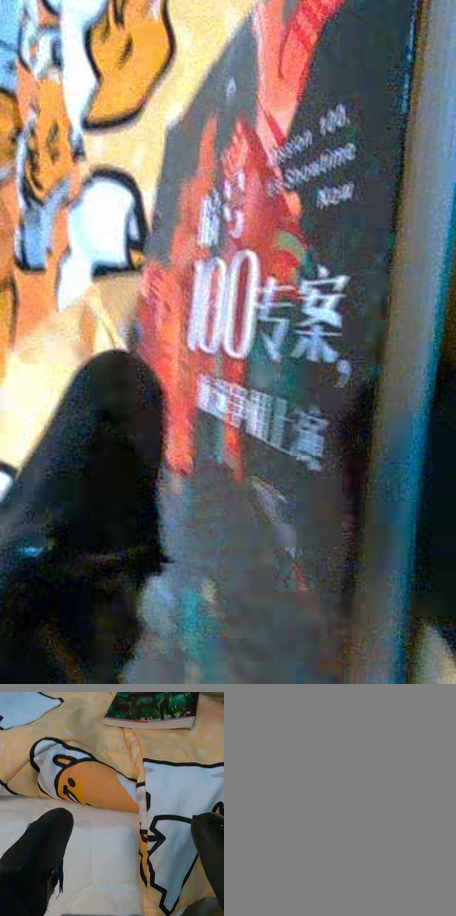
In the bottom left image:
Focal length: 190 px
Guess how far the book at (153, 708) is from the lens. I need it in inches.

11.8

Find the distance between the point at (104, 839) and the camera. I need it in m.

0.260

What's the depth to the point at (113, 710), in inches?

12.4

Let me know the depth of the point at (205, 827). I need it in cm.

8.7

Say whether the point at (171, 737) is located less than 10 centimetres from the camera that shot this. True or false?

False

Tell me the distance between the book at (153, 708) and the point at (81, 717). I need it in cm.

11.5

